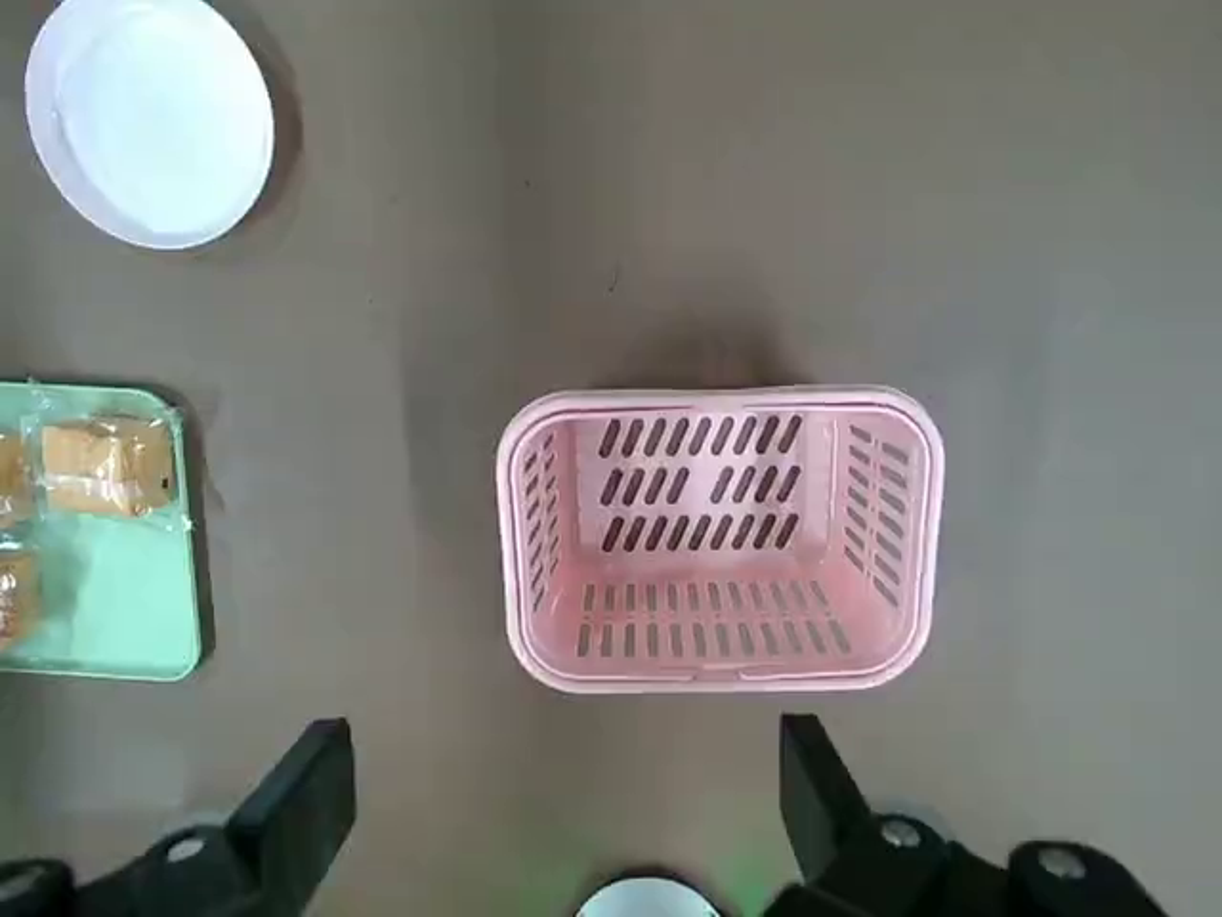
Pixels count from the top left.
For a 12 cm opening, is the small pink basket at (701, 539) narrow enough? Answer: nope
